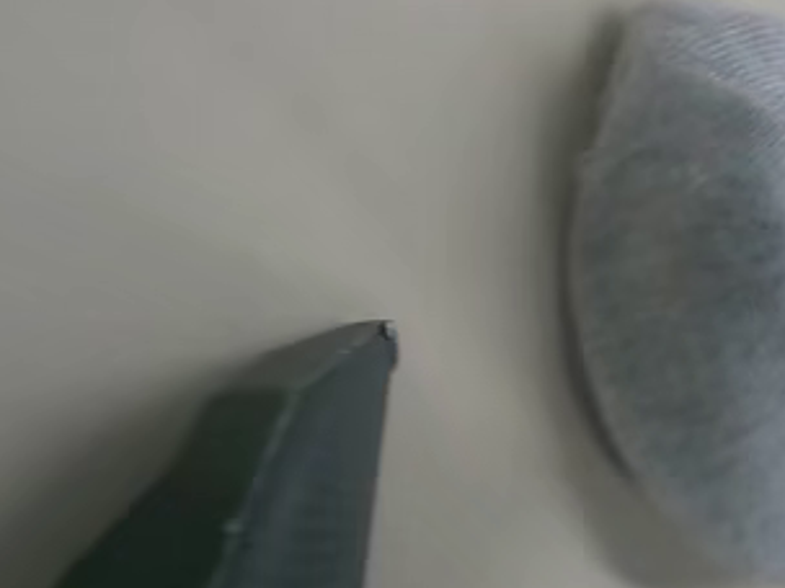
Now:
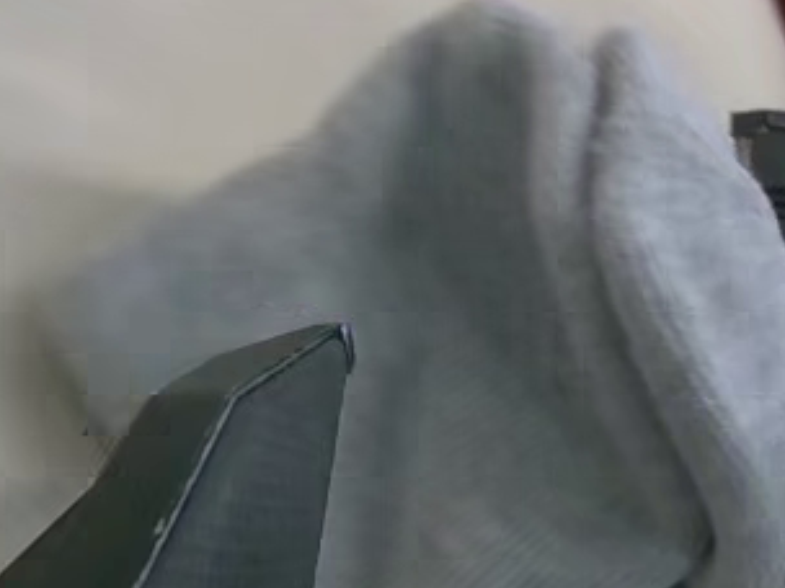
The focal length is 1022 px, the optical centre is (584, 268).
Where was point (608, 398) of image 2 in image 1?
moved
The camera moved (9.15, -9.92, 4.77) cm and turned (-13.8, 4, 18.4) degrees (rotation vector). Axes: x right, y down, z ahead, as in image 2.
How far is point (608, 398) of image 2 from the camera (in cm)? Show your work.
In image 1: it moved, so can't triangulate
Depth by eye ≈ 11.9 cm
